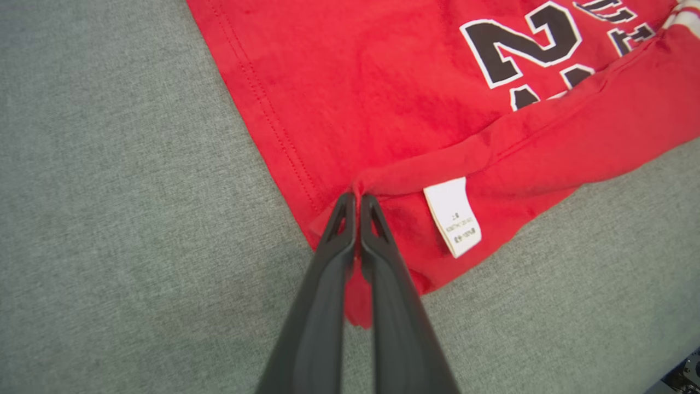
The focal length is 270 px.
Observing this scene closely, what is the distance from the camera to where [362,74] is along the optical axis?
6.05 inches

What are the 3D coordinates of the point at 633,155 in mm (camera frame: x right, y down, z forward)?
(172, -20, 153)

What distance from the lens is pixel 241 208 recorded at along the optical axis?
0.136 metres

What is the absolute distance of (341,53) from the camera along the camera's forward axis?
0.500ft

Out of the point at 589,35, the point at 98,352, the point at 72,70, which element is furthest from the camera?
the point at 589,35

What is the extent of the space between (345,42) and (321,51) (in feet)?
0.048

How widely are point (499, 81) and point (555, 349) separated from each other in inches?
6.24

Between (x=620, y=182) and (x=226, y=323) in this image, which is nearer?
(x=226, y=323)

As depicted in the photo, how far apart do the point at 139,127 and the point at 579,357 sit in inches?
11.03

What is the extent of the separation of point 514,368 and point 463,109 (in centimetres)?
14.7

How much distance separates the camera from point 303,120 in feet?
0.473

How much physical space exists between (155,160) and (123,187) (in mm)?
21

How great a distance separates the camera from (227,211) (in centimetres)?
13.6

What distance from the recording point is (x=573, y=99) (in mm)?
155

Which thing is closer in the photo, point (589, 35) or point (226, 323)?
point (226, 323)

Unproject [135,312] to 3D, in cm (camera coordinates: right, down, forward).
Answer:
(-10.3, 6.0, 12.5)

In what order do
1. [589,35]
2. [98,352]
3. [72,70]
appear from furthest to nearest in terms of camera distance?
1. [589,35]
2. [72,70]
3. [98,352]

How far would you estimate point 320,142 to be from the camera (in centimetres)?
14.3

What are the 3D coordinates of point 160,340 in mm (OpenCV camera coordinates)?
(-90, 74, 125)

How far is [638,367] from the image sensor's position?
15.7 centimetres

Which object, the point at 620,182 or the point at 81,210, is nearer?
the point at 81,210

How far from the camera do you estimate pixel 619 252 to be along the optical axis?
15.6 centimetres

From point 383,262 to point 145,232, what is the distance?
0.411 feet
